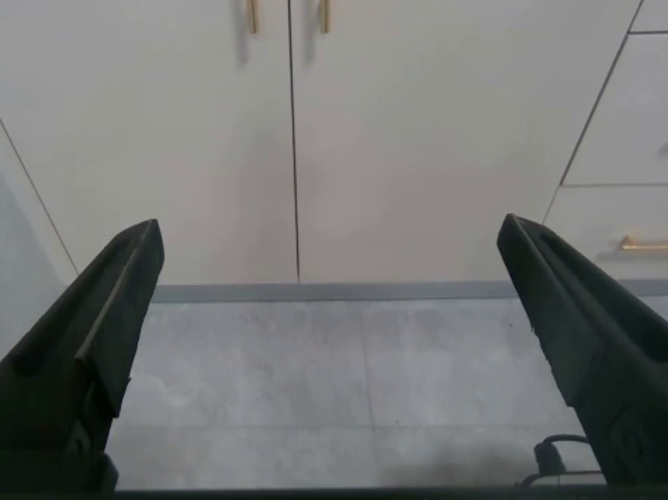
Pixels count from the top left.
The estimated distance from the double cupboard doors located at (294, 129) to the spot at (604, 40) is 40.5 centimeters.
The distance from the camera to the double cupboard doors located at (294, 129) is 64.8 centimeters.
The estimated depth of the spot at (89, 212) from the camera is 71.4 centimeters.
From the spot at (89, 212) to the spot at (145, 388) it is 34.2 centimeters.
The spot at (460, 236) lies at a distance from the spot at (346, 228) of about 20.2 centimeters.
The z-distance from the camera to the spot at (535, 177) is 74.2 centimeters.
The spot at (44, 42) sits 53.1 centimeters from the camera.
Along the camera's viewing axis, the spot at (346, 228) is 78.7 centimeters out.
